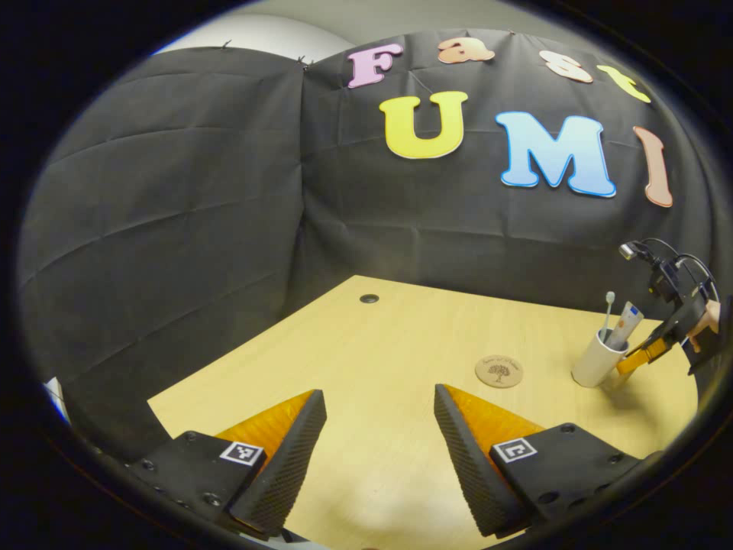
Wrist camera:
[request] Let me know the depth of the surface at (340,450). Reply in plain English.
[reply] It's roughly 276 millimeters from the lens.
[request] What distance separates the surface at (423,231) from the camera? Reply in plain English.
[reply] Looks like 879 millimeters.
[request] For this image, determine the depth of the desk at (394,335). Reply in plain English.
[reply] 584 millimeters from the camera.
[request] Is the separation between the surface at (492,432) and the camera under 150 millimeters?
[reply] Yes
